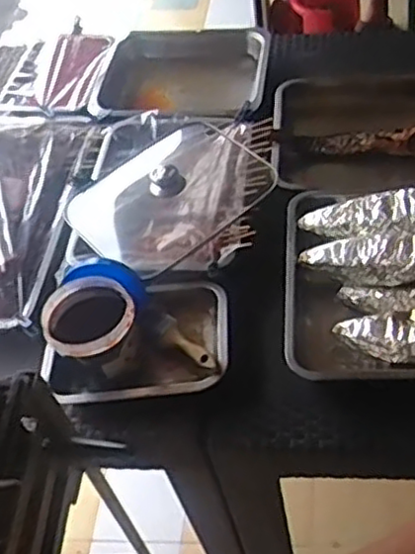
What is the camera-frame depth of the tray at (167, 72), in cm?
140.8
